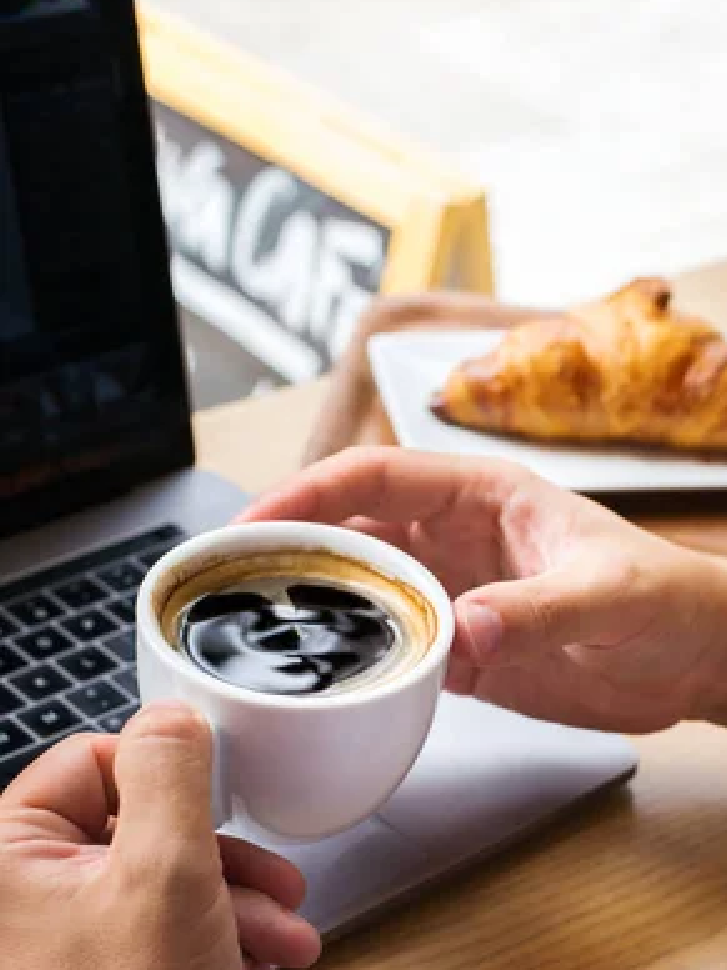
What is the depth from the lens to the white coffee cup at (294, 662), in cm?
55.0
